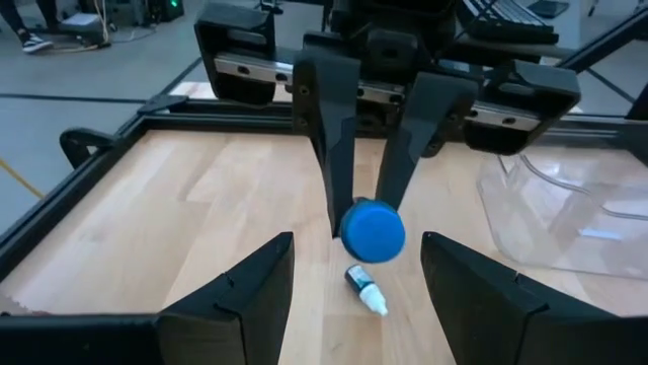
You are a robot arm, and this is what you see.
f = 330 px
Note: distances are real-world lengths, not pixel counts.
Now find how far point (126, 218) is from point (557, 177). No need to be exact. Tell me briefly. Going straight from point (557, 177) to point (126, 218) covers 527 mm.
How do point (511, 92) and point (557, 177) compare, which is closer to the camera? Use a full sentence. Of the two, point (511, 92) and point (557, 177), the one nearest the camera is point (511, 92).
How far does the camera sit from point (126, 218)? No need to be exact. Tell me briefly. The camera's distance to point (126, 218) comes out to 362 mm.
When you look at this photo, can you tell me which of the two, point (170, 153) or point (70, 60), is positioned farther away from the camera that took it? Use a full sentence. Checking point (170, 153) against point (70, 60), the farther from the camera turns out to be point (70, 60).
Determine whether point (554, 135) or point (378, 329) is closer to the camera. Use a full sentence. Checking point (554, 135) against point (378, 329), the one with less depth is point (378, 329).
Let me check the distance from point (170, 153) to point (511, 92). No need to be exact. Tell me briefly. The Euclidean distance from point (170, 153) to point (511, 92) measures 430 mm.
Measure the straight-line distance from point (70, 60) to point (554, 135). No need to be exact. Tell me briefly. The 3D distance between point (70, 60) and point (554, 135) comes to 3966 mm.
